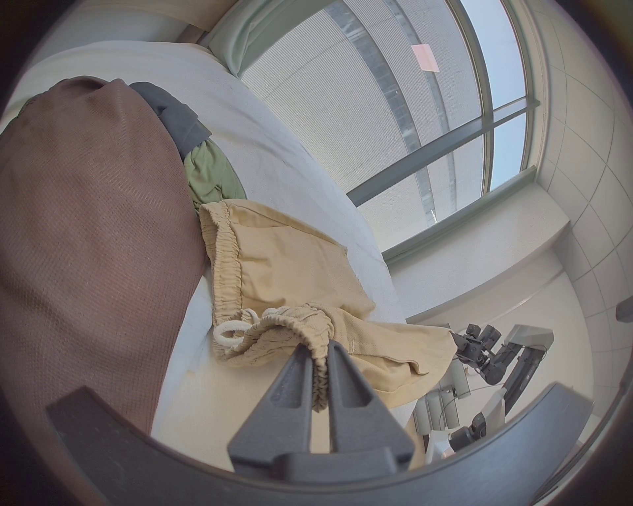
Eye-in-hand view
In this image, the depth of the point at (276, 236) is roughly 0.3 m.
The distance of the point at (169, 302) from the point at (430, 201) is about 2.1 m.
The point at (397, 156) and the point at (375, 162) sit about 0.2 m from each other.
